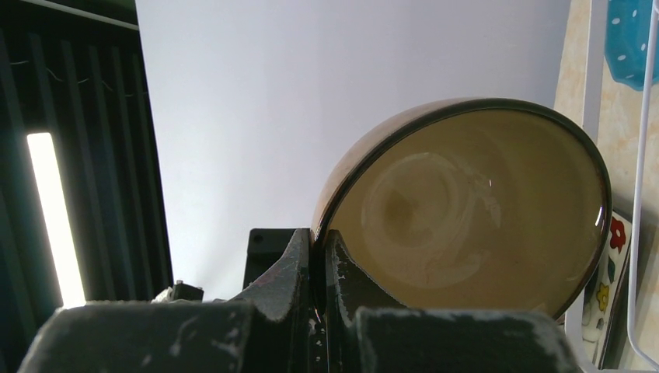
camera to the brown bowl at (466, 210) distance pls
Round it. Tell me briefly.
Answer: From the viewpoint of this photo, the brown bowl at (466, 210) is 17 centimetres away.
camera to pixel (598, 322) distance pls
Round it. Tell me briefly.
Answer: From the viewpoint of this photo, pixel (598, 322) is 39 centimetres away.
camera to pixel (117, 176) distance pls
Round it. Tell me briefly.
Answer: From the viewpoint of this photo, pixel (117, 176) is 212 centimetres away.
camera to pixel (533, 286) distance pls
Round it. Tell me briefly.
Answer: From the viewpoint of this photo, pixel (533, 286) is 17 centimetres away.
camera to pixel (346, 260) distance pls
Round it. Tell me briefly.
Answer: From the viewpoint of this photo, pixel (346, 260) is 10 centimetres away.
camera to pixel (202, 203) distance pls
Round it. Tell me briefly.
Answer: From the viewpoint of this photo, pixel (202, 203) is 91 centimetres away.
What's the distance from my viewpoint to pixel (404, 77)? Round it. Tell me briefly.
Answer: From the viewpoint of this photo, pixel (404, 77) is 70 centimetres away.
Depth of pixel (89, 49) from the viewer? Round it. Tell me briefly.
Answer: Pixel (89, 49) sits 187 centimetres from the camera.
